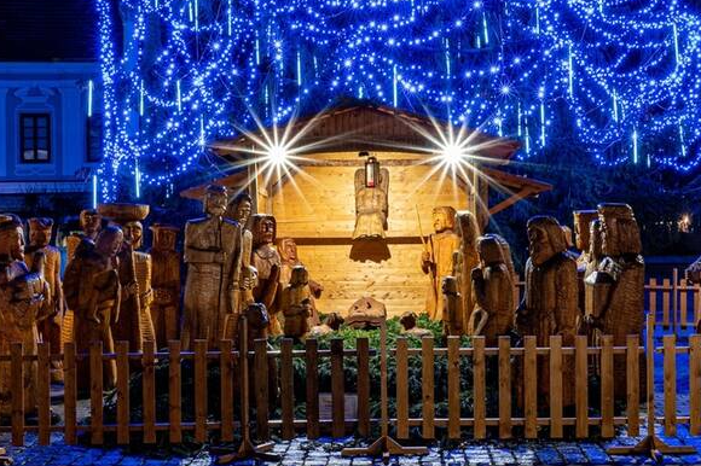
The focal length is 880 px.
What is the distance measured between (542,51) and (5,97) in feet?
71.9

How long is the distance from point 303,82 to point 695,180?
375 inches

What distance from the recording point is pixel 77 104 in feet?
108

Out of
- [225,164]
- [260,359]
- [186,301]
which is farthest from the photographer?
[225,164]

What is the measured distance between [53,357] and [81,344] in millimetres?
548

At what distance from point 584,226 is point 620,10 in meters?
11.3

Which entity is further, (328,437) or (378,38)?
(378,38)

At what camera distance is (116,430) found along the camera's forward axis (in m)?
7.68

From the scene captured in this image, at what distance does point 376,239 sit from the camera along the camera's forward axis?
50.4 ft

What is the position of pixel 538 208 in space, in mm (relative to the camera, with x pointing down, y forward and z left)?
(-551, 19245, -4175)

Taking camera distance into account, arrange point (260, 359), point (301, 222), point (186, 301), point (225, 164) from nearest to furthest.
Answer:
point (260, 359)
point (186, 301)
point (301, 222)
point (225, 164)

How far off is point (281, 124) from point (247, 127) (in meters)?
4.63

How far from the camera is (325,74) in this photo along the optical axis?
66.5ft

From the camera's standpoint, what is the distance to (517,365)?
8.51m

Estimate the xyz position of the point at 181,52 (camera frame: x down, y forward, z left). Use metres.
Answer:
(-4.34, 21.21, 4.02)

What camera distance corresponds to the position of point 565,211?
753 inches

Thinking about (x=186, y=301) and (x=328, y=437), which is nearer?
(x=328, y=437)

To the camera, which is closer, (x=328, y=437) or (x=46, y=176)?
(x=328, y=437)

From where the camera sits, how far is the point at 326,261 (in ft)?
51.6

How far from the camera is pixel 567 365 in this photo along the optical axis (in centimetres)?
799

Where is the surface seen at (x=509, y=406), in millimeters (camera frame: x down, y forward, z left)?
(1445, 7301, -1329)

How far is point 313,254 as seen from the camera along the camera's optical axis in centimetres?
1578

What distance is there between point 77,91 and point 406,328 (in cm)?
2306
